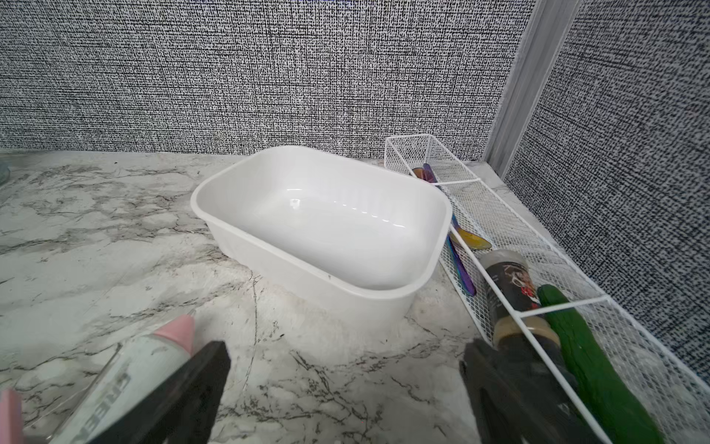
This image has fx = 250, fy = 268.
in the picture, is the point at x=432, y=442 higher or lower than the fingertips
Lower

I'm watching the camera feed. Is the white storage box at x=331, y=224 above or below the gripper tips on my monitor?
Above

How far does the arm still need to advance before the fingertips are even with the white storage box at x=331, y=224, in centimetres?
About 21.9 cm

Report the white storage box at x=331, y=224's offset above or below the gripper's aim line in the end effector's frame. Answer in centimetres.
Down: 6.4 cm

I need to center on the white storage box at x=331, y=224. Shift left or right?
Left

